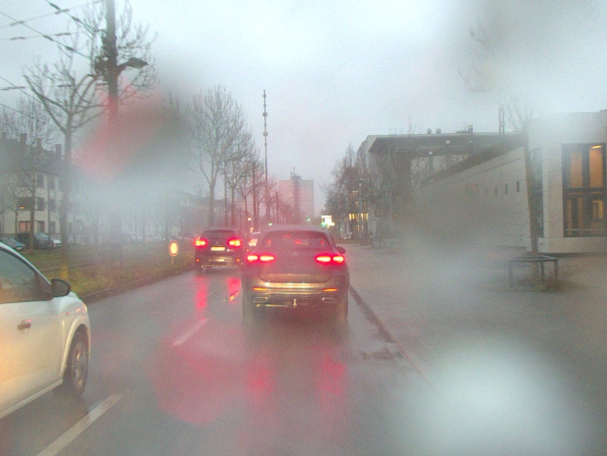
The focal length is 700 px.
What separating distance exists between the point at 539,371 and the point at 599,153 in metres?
23.6

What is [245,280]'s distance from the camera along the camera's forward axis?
11389 millimetres

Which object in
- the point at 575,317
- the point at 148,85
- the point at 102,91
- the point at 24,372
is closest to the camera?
the point at 24,372

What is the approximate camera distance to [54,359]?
5.66 meters

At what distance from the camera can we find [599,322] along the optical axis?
10.2 meters

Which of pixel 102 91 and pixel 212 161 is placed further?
pixel 212 161

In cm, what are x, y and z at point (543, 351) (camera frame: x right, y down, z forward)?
(285, 140, 836)

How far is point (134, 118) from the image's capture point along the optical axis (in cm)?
1972

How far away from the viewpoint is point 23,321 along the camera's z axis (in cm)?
513

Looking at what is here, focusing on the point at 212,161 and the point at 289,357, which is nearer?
the point at 289,357

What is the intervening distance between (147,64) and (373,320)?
10.8 meters

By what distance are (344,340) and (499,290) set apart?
622 cm

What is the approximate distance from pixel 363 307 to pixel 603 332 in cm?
360

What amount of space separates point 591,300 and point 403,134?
31.5 m

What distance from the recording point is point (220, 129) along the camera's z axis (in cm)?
4085

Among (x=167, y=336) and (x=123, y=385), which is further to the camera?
(x=167, y=336)

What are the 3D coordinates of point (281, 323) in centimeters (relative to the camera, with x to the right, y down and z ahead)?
(-36, 146, 1132)

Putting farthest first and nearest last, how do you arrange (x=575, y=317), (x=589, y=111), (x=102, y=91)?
(x=589, y=111) → (x=102, y=91) → (x=575, y=317)

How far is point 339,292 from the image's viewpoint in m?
11.4

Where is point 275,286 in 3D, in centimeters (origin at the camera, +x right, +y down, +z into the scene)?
(-45, 89, 1138)

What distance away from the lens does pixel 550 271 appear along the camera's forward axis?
1578 centimetres

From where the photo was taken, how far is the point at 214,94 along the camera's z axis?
143 ft

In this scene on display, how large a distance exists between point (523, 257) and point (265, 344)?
28.7ft
